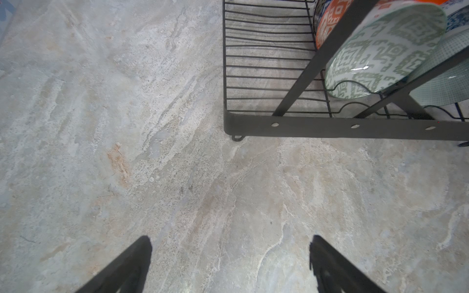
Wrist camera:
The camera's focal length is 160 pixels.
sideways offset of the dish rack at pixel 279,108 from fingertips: 4.8 centimeters right
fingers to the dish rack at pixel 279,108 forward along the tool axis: 10.2 centimeters
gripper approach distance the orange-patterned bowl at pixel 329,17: 21.3 centimeters
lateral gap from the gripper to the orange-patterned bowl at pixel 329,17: 13.5 centimeters right
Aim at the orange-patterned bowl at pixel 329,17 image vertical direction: up
